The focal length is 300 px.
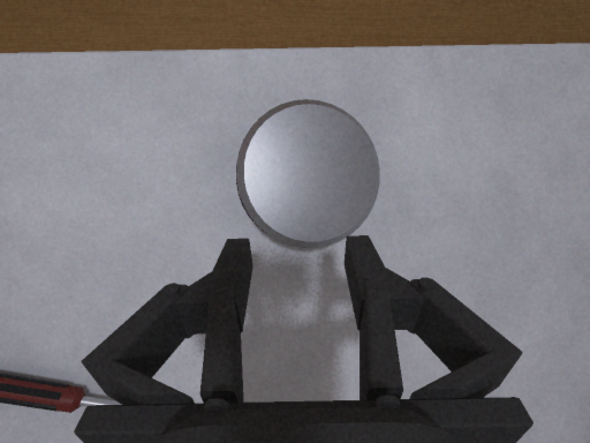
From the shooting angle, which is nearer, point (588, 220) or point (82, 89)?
point (82, 89)

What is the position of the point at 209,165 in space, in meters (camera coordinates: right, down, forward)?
(-0.055, -0.036, 0.192)

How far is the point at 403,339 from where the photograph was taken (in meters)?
0.222

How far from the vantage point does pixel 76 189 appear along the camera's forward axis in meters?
0.178

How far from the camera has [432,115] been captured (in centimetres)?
22.1

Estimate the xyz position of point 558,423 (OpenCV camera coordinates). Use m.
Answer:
(0.220, 0.169, 0.252)

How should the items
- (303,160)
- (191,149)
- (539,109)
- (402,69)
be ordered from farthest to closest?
(539,109)
(402,69)
(191,149)
(303,160)

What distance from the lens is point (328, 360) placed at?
21.1 centimetres

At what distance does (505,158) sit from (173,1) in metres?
1.207

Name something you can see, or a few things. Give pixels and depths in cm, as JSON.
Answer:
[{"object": "screwdriver", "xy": [45, 395], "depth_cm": 16.7}, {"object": "can", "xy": [308, 173], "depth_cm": 16.9}]

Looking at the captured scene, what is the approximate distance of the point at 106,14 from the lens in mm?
991

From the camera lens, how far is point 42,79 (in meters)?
0.173

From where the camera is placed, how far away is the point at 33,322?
0.176 m

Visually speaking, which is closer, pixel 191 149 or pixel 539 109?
pixel 191 149

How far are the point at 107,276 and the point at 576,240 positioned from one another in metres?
0.354

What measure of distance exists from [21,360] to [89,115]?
0.485 feet

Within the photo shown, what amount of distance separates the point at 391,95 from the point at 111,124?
0.185 metres

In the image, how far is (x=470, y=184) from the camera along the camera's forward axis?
229mm
